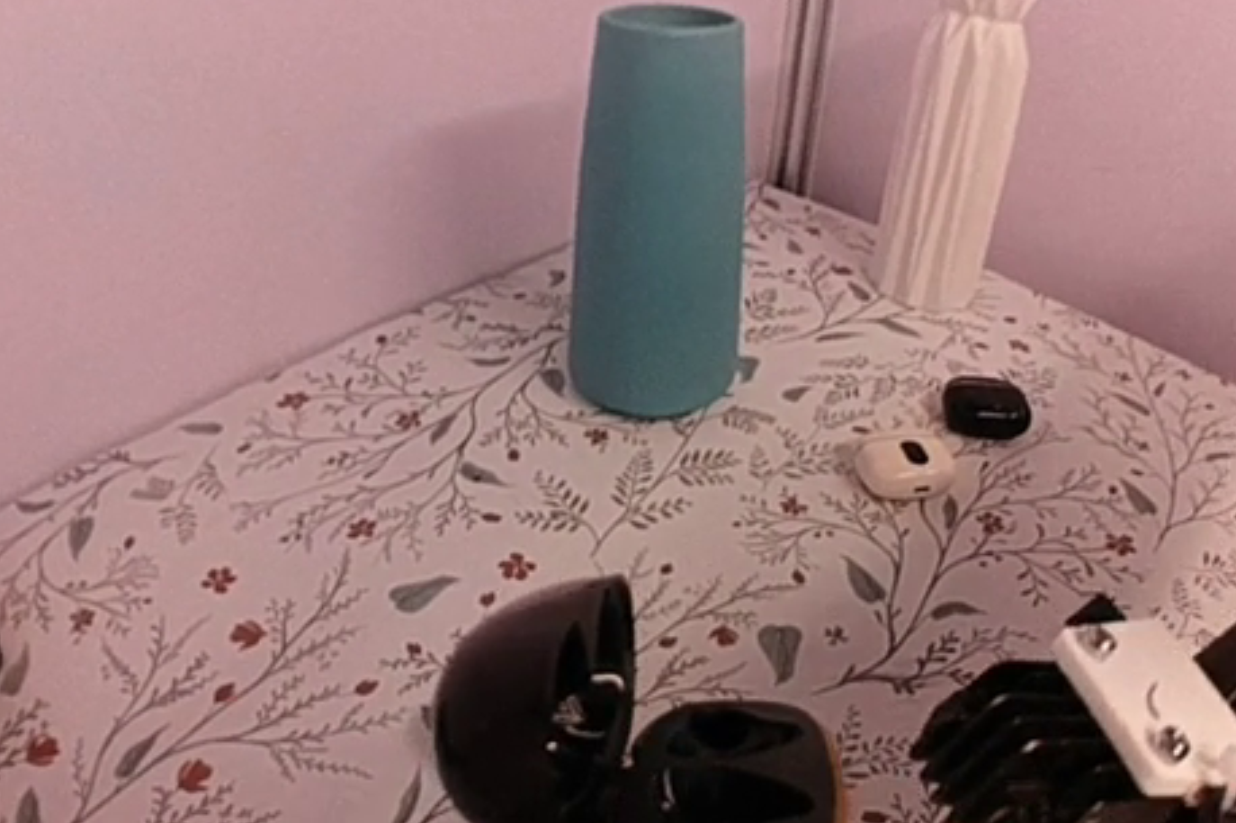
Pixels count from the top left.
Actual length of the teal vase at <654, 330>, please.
That's around 220 mm.

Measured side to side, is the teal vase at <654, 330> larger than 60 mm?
yes

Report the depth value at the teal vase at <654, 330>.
It's 476 mm away.

